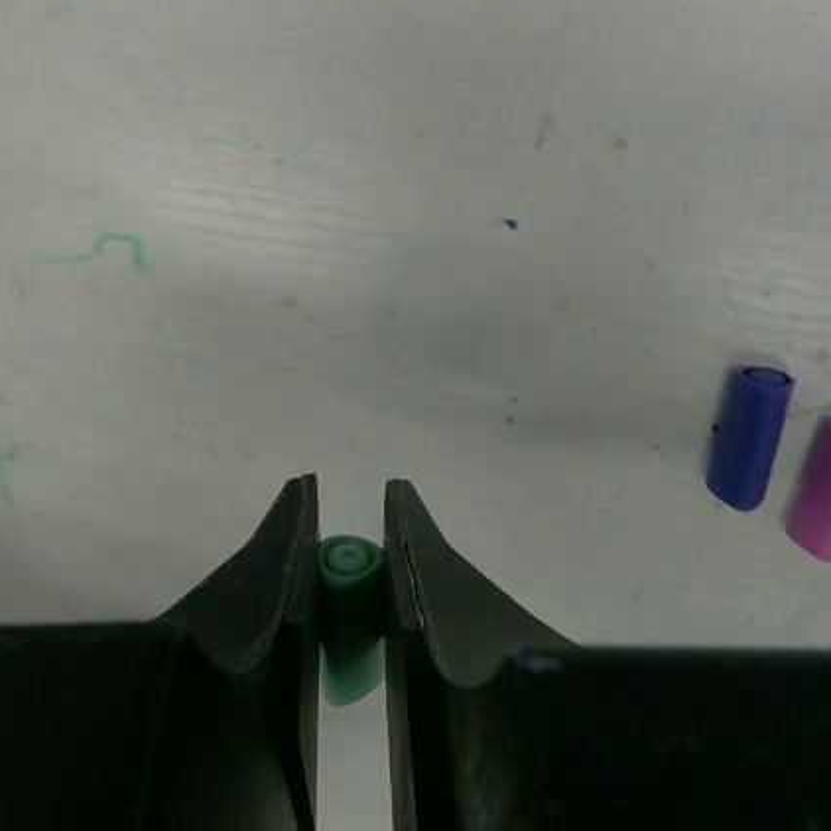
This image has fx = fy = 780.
Based on the photo, the length of the blue cap seen at <759, 392> is estimated at 1.2 inches.
By my estimate, the blue cap seen at <759, 392> is 6.4 inches from the camera.
